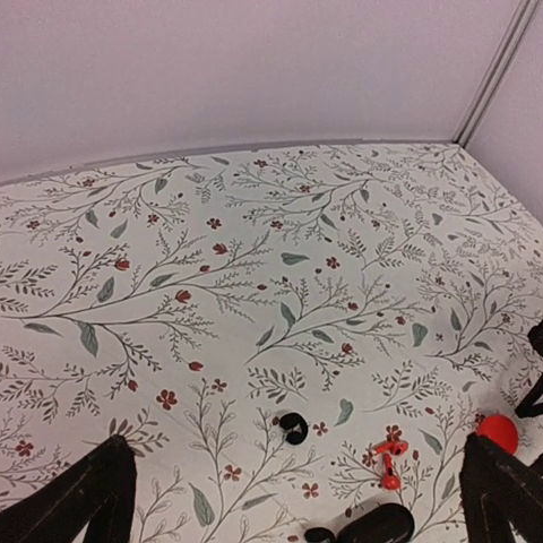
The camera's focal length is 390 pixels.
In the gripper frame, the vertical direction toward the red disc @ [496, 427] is down.
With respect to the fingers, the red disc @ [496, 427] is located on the right.
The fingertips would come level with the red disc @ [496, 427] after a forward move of 160 millimetres.
